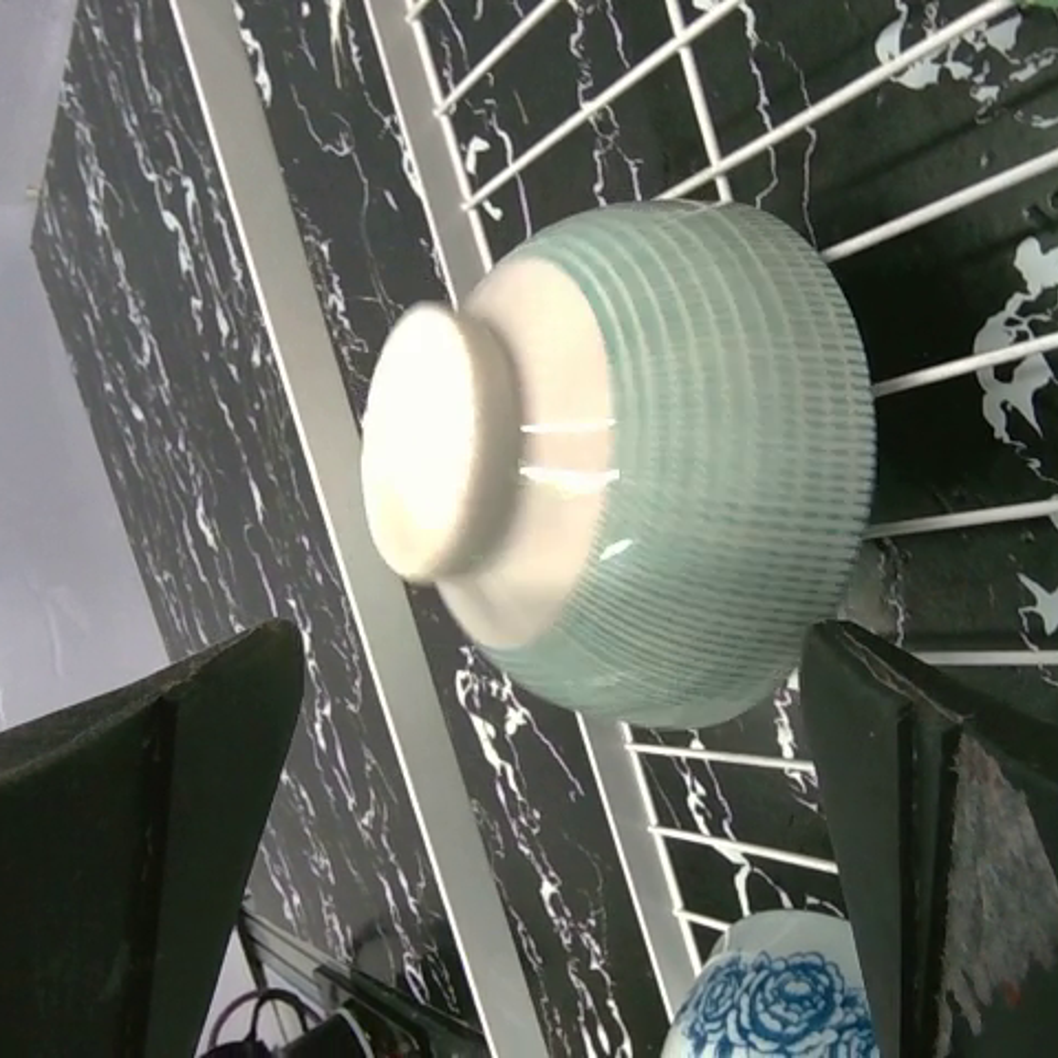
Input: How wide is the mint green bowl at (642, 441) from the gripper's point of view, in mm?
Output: ~91 mm.
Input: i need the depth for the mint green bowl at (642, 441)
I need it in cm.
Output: ~13.1 cm.
